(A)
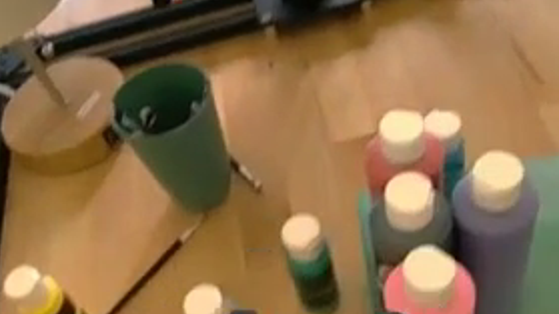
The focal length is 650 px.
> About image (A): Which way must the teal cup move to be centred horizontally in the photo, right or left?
right
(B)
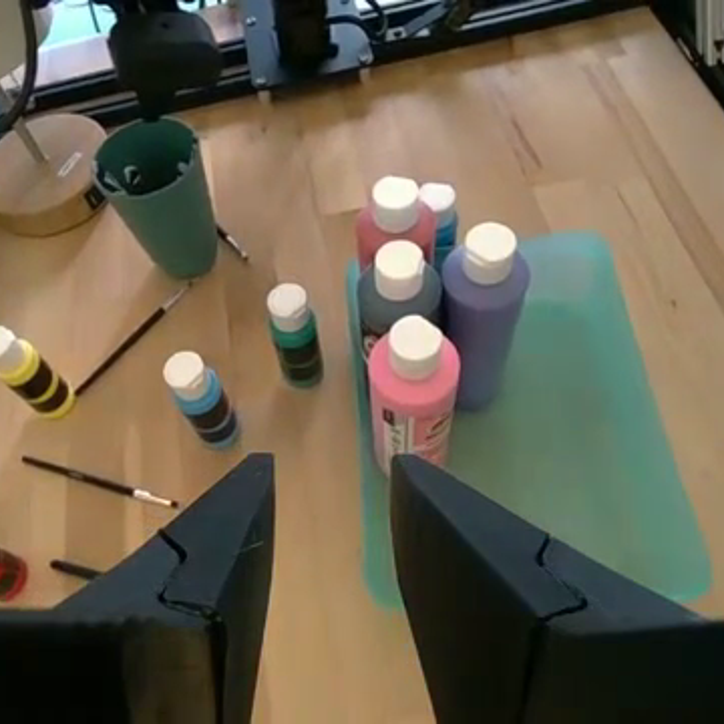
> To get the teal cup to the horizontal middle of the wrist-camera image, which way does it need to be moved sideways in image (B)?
right
